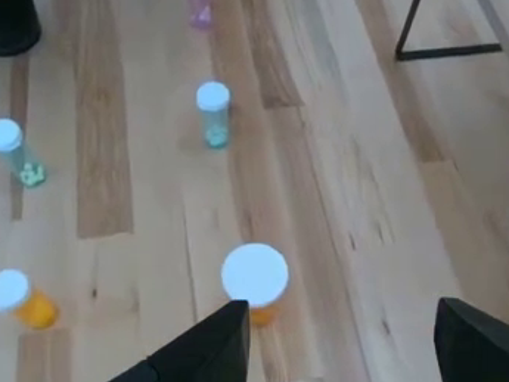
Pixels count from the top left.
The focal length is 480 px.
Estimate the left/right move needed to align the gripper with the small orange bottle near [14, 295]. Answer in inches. 7.7 inches to the left
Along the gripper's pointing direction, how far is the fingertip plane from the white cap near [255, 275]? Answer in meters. 0.199 meters
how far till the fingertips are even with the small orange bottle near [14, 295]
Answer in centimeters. 18.0 centimeters
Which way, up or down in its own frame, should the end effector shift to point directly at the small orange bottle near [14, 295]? down
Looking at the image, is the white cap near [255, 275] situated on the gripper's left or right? left
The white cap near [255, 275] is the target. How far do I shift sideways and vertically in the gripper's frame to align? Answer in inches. 1.6 inches to the left, 3.1 inches down
